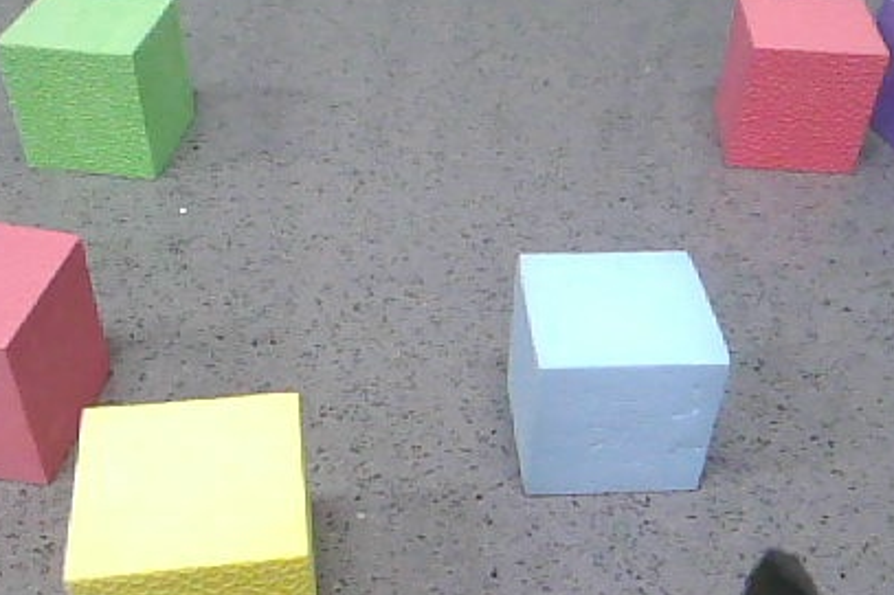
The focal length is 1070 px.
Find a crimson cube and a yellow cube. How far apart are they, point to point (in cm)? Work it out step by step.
Crimson cube: at (805, 58), depth ≈ 48.1 cm
Yellow cube: at (190, 503), depth ≈ 28.2 cm
Gap across the image ≈ 29.2 cm
Depth gap = 48.1 - 28.2 = 19.9 cm
Total distance = √(gap across the image² + depth gap²) = √(29.2² + 19.9²) = 35.3 cm
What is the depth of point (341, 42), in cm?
60.6
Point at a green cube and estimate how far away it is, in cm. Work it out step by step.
Position in the image: (93, 60)
Edges: (3, 73), (189, 88)
Span in the image = √((189 - 3)² + (88 - 73)²) = 187 px
Physical span ≈ 8.4 cm
Distance = focal length · physical span / span in the image = 1070 · 8.4 / 187 = 48.1 cm
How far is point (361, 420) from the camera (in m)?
0.392
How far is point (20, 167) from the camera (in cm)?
50.4
